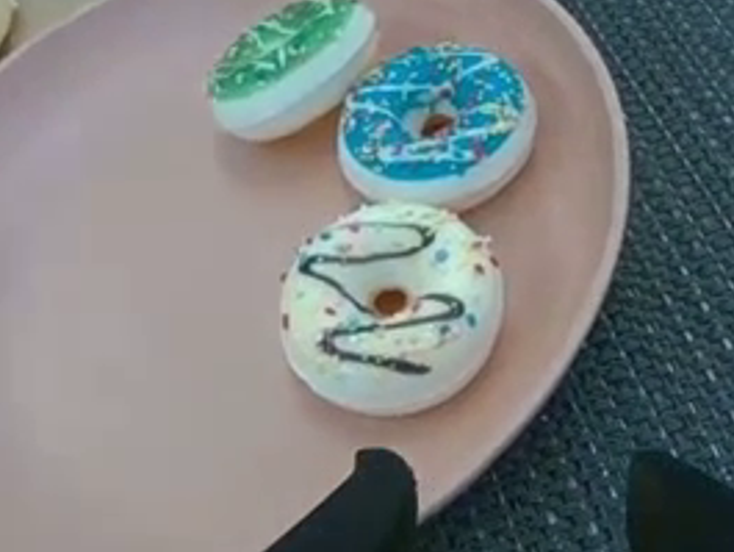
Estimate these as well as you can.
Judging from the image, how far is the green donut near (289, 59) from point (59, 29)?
8.6 cm
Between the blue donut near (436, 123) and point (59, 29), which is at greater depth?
point (59, 29)
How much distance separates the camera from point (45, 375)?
22.8 cm
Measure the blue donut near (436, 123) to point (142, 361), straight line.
9.1 cm
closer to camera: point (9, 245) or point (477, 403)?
point (477, 403)
